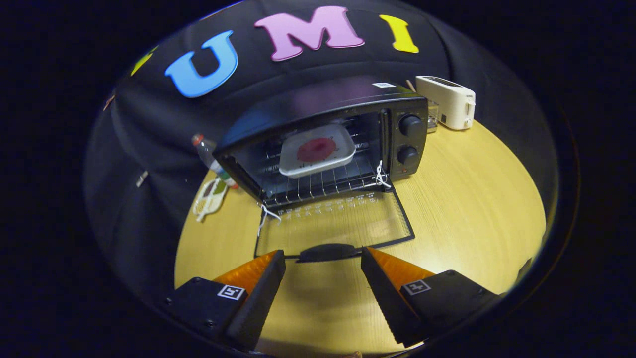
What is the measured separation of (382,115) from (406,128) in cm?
4.1

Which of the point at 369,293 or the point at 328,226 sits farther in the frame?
the point at 328,226

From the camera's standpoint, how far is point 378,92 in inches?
7.46

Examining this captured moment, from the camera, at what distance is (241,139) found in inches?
7.18

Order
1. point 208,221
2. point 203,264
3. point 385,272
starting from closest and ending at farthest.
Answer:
point 385,272 < point 203,264 < point 208,221

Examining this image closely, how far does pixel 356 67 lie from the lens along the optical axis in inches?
18.71

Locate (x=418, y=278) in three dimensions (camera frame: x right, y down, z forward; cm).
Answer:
(6.4, 7.4, 7.2)

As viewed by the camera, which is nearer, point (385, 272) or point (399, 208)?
point (385, 272)

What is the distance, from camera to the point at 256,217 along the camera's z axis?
31.4 centimetres

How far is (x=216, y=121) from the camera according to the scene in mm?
551

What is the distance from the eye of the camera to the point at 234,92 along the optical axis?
473 mm

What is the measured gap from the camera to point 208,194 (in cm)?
40.8

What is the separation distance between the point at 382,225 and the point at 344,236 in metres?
0.067

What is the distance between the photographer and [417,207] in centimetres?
25.1

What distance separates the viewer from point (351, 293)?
170 millimetres

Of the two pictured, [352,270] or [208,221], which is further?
[208,221]

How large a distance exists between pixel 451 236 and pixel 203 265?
503 millimetres

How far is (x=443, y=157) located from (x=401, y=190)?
0.189m

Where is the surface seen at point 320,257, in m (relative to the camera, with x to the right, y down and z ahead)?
(-0.004, 0.138, 0.225)

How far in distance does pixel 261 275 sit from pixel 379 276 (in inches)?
3.42

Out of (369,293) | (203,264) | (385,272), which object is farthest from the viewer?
(203,264)

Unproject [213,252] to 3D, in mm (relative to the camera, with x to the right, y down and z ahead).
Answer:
(-244, 183, 258)

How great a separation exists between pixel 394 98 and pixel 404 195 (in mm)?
202
